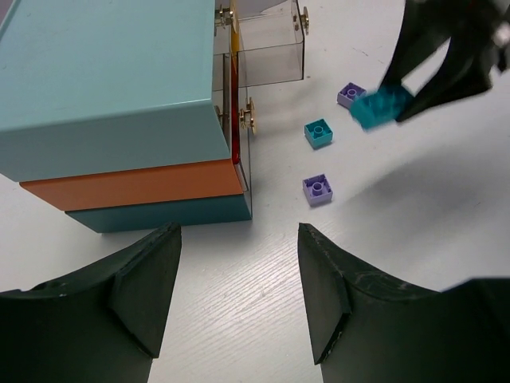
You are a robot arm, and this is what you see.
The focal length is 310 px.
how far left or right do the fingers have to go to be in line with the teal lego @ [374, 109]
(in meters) right by 0.126 m
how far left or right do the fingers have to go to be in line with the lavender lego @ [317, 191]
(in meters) right by 0.096 m
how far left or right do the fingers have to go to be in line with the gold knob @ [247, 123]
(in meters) right by 0.002 m
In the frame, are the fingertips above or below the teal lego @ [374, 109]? below
